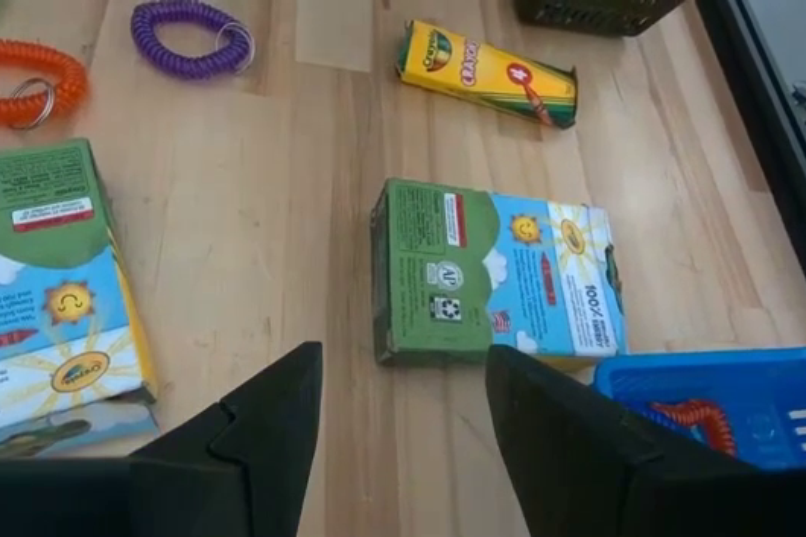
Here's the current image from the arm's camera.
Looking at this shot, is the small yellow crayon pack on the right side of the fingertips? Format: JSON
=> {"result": true}
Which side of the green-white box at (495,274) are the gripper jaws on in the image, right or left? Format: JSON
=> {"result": "left"}
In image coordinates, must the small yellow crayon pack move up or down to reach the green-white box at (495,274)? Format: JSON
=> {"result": "down"}
